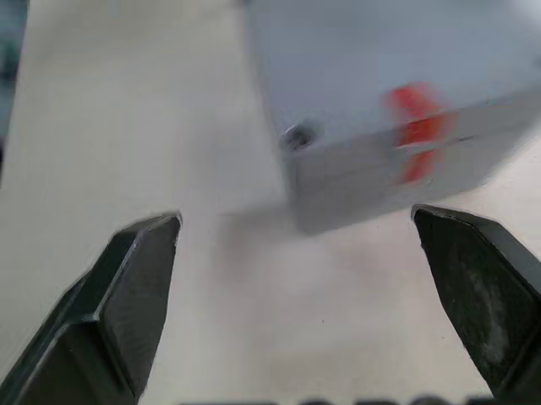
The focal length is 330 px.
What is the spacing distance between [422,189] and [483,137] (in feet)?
0.086

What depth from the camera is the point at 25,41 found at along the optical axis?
0.223 meters

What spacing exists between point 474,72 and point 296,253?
80mm

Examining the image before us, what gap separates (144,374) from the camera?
7.2 cm

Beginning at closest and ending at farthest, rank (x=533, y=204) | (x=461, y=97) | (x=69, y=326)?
(x=69, y=326) → (x=461, y=97) → (x=533, y=204)

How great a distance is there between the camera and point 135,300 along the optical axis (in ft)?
0.217

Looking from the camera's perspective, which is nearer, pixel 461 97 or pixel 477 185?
pixel 461 97

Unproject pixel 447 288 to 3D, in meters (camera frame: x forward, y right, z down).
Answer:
(0.082, 0.045, 0.022)

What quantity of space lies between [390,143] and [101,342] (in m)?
0.079

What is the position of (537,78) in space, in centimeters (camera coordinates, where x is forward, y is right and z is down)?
(8.2, 6.7, -3.0)

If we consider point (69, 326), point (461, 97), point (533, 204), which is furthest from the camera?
point (533, 204)

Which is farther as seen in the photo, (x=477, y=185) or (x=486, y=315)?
(x=477, y=185)

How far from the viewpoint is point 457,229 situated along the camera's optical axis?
0.078 m

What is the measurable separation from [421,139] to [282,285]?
6.7 centimetres

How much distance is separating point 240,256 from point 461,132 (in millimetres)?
84

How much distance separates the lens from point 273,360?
10.5cm

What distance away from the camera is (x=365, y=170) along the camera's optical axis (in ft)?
0.317

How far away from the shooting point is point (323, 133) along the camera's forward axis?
0.274 feet

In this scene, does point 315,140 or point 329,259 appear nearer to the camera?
point 315,140

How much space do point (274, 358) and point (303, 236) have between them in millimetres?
45

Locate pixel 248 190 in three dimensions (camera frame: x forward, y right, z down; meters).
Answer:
(0.140, -0.009, -0.004)

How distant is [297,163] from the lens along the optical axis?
86 mm

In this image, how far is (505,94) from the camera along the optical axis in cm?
8.1
